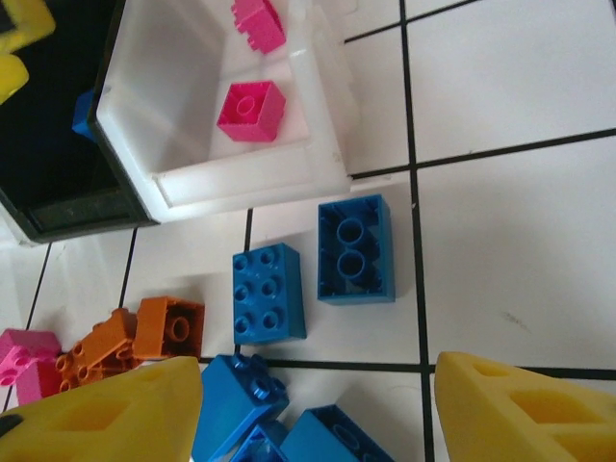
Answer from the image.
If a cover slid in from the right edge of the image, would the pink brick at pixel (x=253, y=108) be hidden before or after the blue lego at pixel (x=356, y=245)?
After.
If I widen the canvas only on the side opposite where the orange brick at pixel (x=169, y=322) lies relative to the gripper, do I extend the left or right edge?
Right.
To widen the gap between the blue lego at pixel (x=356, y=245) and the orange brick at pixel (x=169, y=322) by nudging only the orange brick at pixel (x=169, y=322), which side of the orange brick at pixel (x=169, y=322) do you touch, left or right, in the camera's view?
Right.
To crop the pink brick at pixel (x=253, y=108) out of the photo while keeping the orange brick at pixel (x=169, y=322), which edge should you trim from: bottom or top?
Top.
